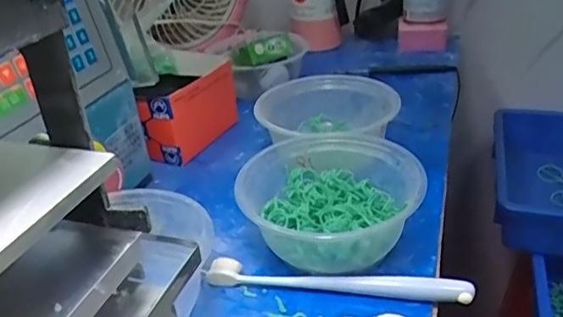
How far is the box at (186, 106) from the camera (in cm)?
57.0
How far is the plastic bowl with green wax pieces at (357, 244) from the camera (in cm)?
40.1
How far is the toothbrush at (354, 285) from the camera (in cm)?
37.0
